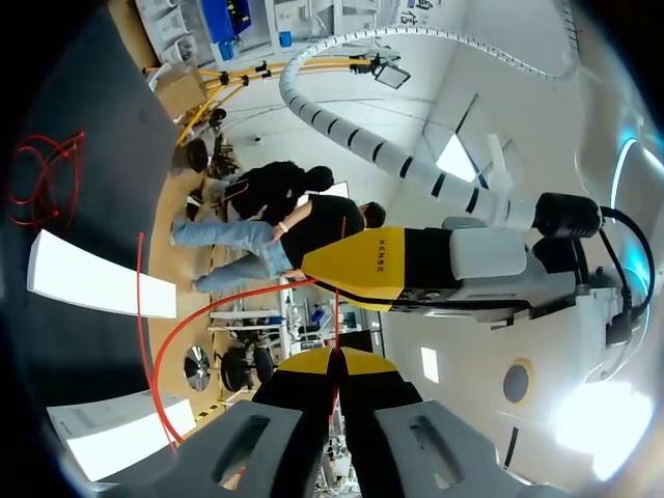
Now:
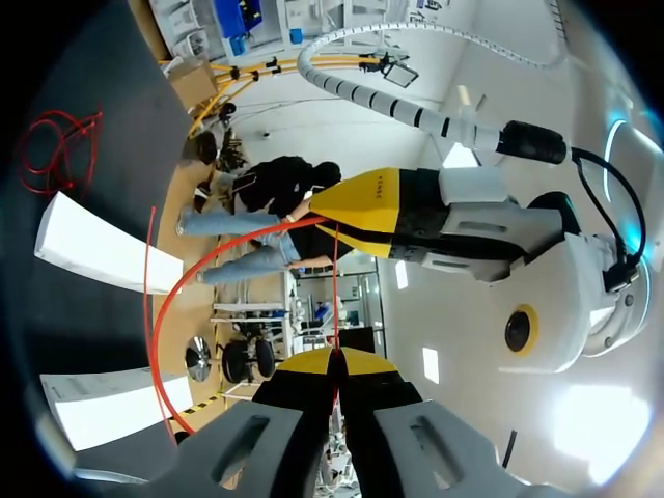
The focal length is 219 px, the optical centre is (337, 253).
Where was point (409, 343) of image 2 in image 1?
[407, 343]
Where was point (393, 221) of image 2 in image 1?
[396, 293]
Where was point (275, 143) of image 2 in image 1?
[267, 148]
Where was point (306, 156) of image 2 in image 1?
[298, 160]
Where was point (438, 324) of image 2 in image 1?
[435, 324]
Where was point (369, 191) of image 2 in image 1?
[370, 260]
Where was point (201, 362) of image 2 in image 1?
[200, 372]
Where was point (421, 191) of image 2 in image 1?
[429, 257]
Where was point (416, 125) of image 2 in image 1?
[434, 194]
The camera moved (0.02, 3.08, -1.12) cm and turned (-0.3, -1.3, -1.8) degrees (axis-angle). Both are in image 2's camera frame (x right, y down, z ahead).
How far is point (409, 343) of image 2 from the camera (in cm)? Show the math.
Same point in image 1: (407, 343)
Lens distortion: too large to triangulate
Depth ≈ 414.9 cm
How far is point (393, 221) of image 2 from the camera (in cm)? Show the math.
Same point in image 1: (396, 293)
Lens distortion: small
With the camera's turn undone = (396, 293) rotated by (0.3, 1.3, 1.8) degrees = (400, 294)
Shift in y = 294 - 221 = 73 px
Pixels from centre = 294 - 253 = 41 px
Depth = (focal length · move down - pixels from centre · move ahead) / shift = (219 · 3.08 - 41 · (-1.12)) / 73 = (674.52 - (-45.92)) / 73 = 720.44 / 73 = 9.9 cm
